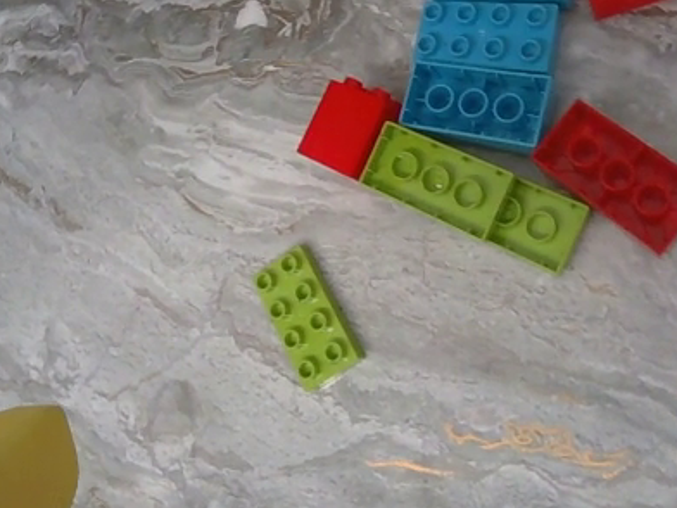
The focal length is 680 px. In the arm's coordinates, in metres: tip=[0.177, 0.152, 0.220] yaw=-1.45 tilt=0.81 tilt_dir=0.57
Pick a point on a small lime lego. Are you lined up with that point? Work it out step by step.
Small lime lego: at (306, 315)
Where the gripper would land if it went straight down: (589, 382)
Offset right in the image ≈ -0.125 m
Offset up in the image ≈ 0.033 m
Image right, in the arm's axes = (cos(yaw), sin(yaw)) = (cos(-1.45), sin(-1.45)) = (0.121, -0.993)
Image up, in the arm's axes = (-sin(yaw), cos(yaw)) = (0.993, 0.121)
Move = offset right × image right + offset up × image up = -0.125 × (0.121, -0.993) + 0.033 × (0.993, 0.121) = (0.018, 0.128) m
Target = tip + move = (0.177, 0.152) + (0.018, 0.128) = (0.195, 0.280) m
Distance to move = √(0.018² + 0.128²) = 0.129 m
Lined up (within 0.02 m)? 0.129 ≥ 0.02, so no
